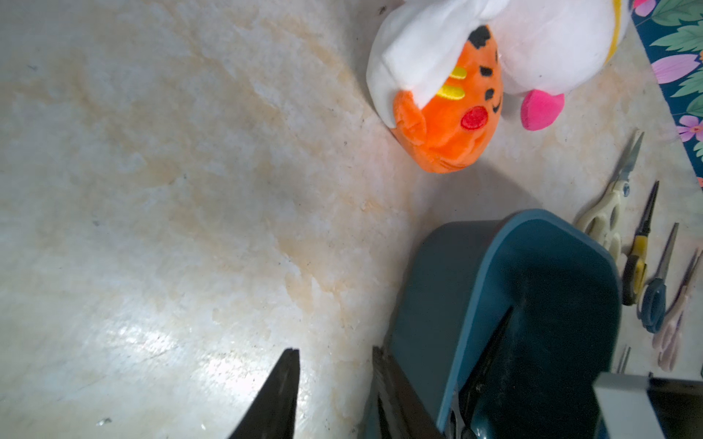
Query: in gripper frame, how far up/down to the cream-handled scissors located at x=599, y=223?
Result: 4.0 cm down
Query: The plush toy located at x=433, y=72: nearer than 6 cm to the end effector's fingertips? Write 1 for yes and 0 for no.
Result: 0
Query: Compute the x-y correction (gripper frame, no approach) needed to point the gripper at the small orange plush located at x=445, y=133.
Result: 5.6 cm right, 6.8 cm up
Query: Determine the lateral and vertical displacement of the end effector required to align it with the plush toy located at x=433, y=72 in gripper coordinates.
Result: 4.4 cm right, 9.4 cm up
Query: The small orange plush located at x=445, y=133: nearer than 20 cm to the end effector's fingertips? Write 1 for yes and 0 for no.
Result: 1
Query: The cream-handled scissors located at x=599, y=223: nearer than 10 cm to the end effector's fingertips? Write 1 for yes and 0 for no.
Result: 0
